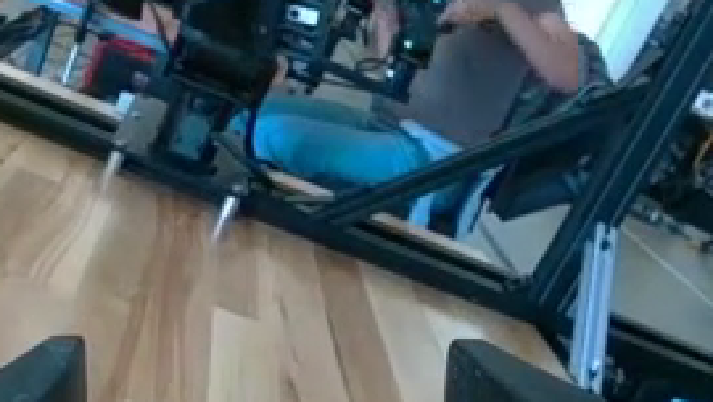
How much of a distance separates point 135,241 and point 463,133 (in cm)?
137.4

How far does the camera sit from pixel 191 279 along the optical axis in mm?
580

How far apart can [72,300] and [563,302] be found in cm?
48.6

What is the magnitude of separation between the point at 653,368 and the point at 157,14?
21.86 inches

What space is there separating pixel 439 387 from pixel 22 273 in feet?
0.951

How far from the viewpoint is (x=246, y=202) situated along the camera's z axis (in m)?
0.744

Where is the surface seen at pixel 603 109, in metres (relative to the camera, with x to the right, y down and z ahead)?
(0.201, -0.075, 0.765)

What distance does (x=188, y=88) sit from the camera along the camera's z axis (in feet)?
2.362

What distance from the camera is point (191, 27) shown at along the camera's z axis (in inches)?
25.42

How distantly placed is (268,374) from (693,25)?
1.550 feet

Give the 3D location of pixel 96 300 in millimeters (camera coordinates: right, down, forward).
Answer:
(-155, 59, 491)

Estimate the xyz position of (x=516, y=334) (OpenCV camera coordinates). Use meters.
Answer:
(0.134, 0.116, 0.771)

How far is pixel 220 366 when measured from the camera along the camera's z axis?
1.596ft

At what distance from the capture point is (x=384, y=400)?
54.3 cm

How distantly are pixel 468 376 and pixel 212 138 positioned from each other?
651 millimetres

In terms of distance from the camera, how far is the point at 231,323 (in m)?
0.542

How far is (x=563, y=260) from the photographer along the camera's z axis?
810 mm

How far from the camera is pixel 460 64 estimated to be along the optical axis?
187.2 centimetres
